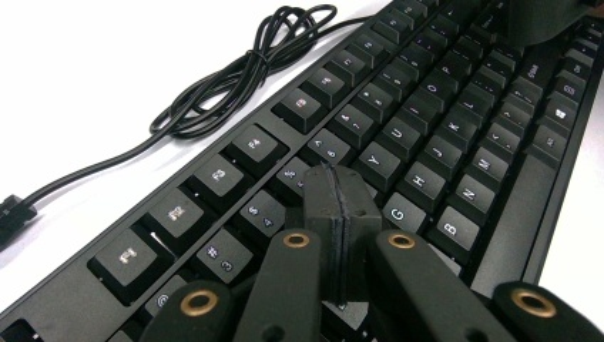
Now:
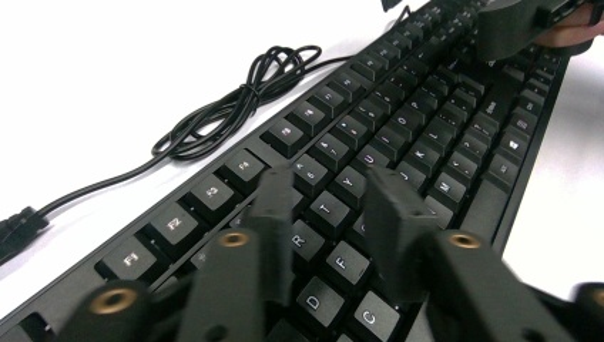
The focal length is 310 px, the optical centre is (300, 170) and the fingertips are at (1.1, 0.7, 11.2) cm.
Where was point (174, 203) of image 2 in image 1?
[175, 188]
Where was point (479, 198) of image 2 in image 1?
[523, 176]
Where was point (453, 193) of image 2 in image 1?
[494, 170]
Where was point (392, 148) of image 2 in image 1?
[422, 121]
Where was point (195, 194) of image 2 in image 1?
[200, 178]
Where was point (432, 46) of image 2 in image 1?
[462, 2]
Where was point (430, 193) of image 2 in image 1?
[468, 171]
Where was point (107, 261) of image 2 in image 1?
[101, 258]
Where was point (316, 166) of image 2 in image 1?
[337, 142]
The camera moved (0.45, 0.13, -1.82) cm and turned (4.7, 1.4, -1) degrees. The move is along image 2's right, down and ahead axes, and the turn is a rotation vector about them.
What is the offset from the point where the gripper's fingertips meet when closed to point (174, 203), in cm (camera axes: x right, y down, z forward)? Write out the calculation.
Same point in image 1: (175, 188)
Lens distortion: small
Corrected for the turn = (175, 188) rotated by (-4.7, -1.4, 1) degrees = (165, 212)
Parallax in x = 165 − 174 = -9 px, too small to triangulate
Estimated depth ≈ 12.2 cm
Right of the camera = (x − centre x) × depth / focal length = (174 − 300) × 12.2 / 310 = -5.0 cm
Down from the camera = (y − centre y) × depth / focal length = (203 − 170) × 12.2 / 310 = 1.3 cm
From the fingertips = (right, down, depth) − fingertips = (-5.0, 1.3, 12.2) − (1.1, 0.7, 11.2) = (-6.1, 0.6, 1.0) cm
If I closed now, would that point be between the fingertips? no
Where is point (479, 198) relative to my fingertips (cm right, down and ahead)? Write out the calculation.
Same point in image 1: (523, 176)
Lens distortion: small
Corrected for the turn = (523, 176) rotated by (-4.7, -1.4, 1) degrees = (513, 205)
Parallax in x = 513 − 479 = 34 px
Pixels from centre = 513 − 300 = 213 px
Depth = (focal length × move right − pixels from centre × move ahead) / parallax = (310 × 0.45 − 213 × (-1.82)) / 34 = (139.5 − (-387.66)) / 34 = 527.16 / 34 = 15.5 cm
Right of the camera = (x − centre x) × depth / focal length = (479 − 300) × 15.5 / 310 = 8.9 cm
Down from the camera = (y − centre y) × depth / focal length = (198 − 170) × 15.5 / 310 = 1.4 cm
From the fingertips = (right, down, depth) − fingertips = (8.9, 1.4, 15.5) − (1.1, 0.7, 11.2) = (7.8, 0.7, 4.3) cm
If I closed now, would that point be between the fingertips? no
